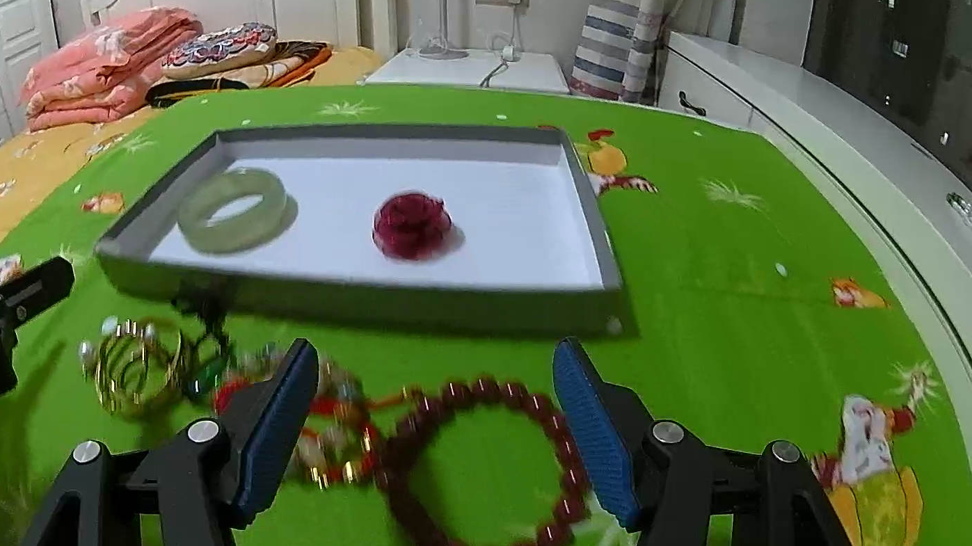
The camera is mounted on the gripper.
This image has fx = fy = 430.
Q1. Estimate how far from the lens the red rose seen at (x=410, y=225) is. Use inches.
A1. 9.4 inches

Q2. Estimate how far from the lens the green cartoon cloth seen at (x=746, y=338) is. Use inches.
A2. 7.2 inches

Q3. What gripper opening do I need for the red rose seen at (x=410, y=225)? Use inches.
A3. 1.7 inches

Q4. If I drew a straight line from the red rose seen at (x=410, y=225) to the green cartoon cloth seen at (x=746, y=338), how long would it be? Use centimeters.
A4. 19.9 centimeters

